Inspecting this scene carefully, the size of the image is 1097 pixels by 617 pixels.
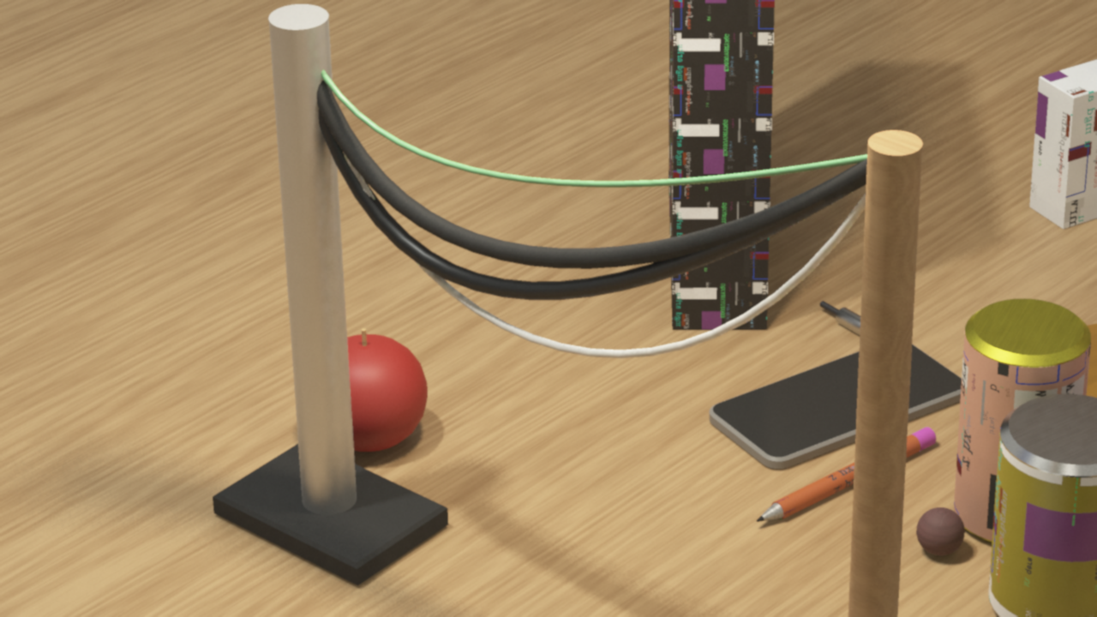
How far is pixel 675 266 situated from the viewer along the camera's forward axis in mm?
1417

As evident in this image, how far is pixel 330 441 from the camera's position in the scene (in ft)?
5.376

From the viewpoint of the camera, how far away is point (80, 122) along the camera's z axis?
209.9 centimetres

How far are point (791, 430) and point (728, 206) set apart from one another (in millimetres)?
149

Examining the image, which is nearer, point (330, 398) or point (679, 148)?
point (330, 398)

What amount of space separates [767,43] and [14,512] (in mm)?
500

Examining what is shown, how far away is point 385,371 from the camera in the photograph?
1708mm

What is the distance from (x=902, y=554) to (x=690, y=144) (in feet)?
0.942

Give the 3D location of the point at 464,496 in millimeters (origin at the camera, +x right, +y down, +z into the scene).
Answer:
(-46, 105, 1702)

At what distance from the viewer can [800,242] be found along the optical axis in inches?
76.43

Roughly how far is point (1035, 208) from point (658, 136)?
10.38 inches

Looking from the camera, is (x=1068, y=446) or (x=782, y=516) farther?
(x=782, y=516)

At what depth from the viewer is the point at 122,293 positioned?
6.233 feet

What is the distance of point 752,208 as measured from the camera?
5.927 ft

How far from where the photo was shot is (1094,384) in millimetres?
1784

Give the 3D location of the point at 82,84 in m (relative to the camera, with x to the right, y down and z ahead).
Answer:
(-0.327, -0.157, 2.150)

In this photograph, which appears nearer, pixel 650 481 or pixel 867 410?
pixel 867 410
